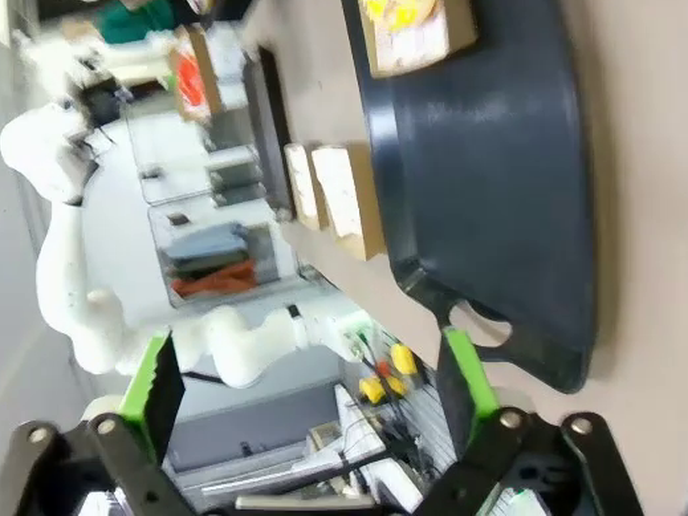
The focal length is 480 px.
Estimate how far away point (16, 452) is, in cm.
8.5
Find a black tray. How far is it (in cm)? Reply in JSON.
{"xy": [479, 163], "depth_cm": 35.6}
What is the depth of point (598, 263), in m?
0.253
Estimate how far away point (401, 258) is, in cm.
50.4
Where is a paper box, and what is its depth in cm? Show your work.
Location: (344, 167)
Edge pixels: (339, 147), (358, 258)
Span in the image = sqrt((358 - 339)^2 + (258 - 147)^2) = 113 px
Real span ≈ 14.9 cm
Depth = focal length * real span / span in the image = 480 * 14.9 / 113 = 63.3 cm
